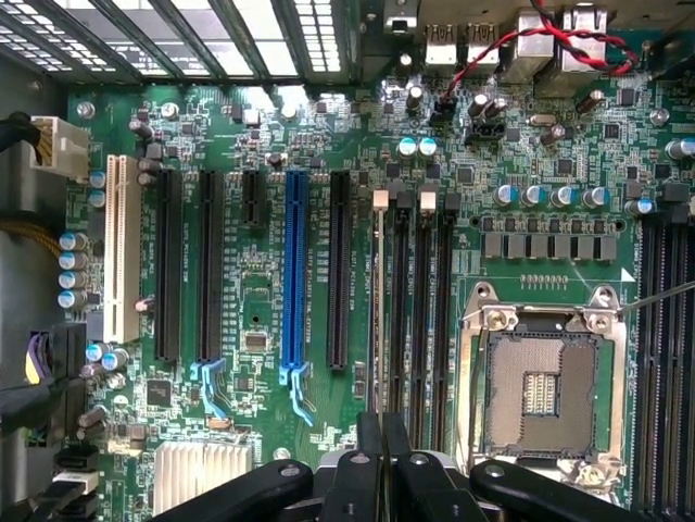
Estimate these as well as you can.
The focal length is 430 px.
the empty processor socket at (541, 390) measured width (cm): 5
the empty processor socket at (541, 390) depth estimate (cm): 20
